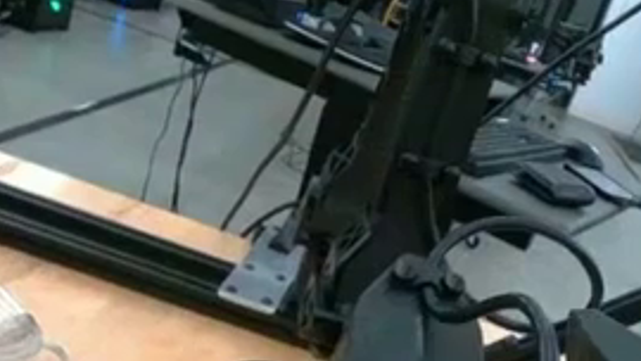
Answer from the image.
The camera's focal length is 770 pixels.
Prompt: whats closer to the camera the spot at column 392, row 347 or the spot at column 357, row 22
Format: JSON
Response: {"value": "spot at column 392, row 347"}

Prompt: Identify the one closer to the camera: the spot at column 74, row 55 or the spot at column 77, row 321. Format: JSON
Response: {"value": "spot at column 77, row 321"}

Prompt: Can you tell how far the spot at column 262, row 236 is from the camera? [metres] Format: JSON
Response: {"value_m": 0.77}

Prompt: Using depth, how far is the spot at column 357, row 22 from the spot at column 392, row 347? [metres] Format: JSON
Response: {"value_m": 1.25}

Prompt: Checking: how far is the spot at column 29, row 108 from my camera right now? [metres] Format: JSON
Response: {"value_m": 3.69}

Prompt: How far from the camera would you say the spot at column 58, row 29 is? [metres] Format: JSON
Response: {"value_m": 5.20}

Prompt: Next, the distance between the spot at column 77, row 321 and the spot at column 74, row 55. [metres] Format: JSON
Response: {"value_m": 4.45}

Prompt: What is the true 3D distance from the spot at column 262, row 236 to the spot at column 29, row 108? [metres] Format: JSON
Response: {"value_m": 3.20}

